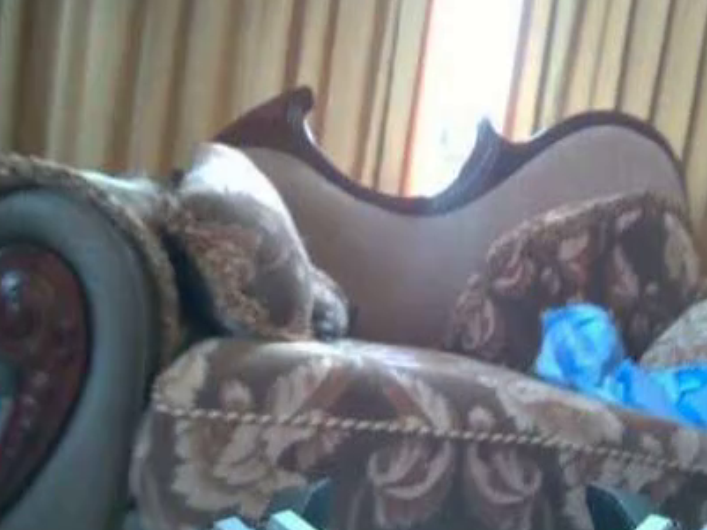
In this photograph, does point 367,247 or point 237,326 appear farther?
point 367,247

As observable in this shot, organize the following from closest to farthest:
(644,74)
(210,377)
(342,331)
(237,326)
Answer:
(210,377) < (237,326) < (342,331) < (644,74)

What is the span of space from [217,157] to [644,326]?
1.212 m

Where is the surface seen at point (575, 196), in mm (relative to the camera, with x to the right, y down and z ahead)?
(752, -177, 1868)

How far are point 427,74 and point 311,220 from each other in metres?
0.930

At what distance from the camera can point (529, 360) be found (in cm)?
147.4

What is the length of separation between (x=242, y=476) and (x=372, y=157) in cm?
165.3

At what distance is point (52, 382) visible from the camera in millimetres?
884

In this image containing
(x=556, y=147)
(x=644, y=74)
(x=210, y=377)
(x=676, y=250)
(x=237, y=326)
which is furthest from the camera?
(x=644, y=74)

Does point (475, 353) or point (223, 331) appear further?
point (475, 353)

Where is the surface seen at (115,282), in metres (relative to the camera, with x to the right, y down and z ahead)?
(-0.345, 0.021, 0.896)

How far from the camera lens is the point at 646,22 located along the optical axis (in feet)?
8.214

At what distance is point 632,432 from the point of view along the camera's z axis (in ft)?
3.162

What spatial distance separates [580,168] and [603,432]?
1.113m

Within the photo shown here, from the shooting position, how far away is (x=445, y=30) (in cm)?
240.9

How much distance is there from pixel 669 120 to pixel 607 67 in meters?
0.381

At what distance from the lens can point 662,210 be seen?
66.23 inches

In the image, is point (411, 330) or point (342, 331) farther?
point (411, 330)

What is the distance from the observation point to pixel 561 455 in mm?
906

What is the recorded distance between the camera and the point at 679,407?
45.64 inches

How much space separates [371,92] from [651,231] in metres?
1.194

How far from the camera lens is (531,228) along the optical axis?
162.3 cm

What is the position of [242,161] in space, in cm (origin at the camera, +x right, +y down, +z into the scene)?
(-26.6, -19.0, 147.4)
